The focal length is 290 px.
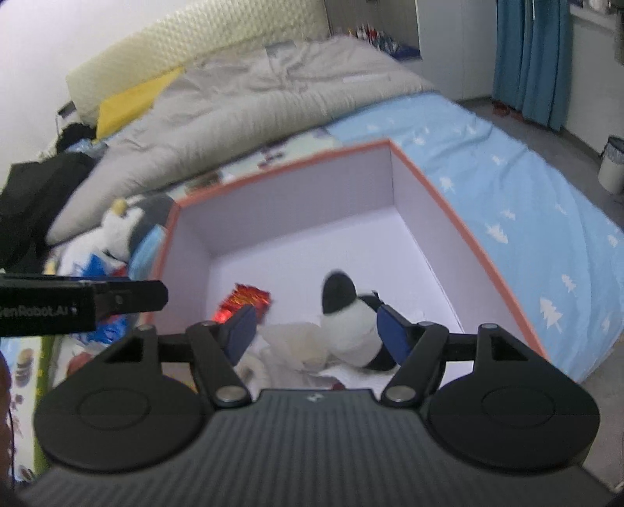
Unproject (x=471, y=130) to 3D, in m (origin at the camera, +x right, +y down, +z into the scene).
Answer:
(0.352, -0.255, 0.559)

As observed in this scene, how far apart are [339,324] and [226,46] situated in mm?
1862

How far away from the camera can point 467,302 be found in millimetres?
251

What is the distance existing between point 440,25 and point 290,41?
938mm

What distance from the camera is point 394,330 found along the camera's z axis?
10.9 centimetres

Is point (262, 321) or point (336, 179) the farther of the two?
point (336, 179)

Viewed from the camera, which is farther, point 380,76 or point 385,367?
point 380,76

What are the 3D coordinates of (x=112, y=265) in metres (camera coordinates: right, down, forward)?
(-0.308, 0.035, 0.355)

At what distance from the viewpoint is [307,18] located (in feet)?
4.735

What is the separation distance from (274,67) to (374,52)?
0.416 m

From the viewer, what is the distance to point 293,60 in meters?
0.972

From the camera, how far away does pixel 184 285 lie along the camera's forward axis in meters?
0.328

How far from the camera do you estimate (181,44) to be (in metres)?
1.348

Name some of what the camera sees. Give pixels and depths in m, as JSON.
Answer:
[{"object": "bed", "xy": [507, 187], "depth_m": 0.414}]

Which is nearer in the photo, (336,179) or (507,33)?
(336,179)

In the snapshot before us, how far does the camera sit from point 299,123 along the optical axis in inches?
25.33

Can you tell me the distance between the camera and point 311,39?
1.518m

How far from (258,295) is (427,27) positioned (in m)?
1.806
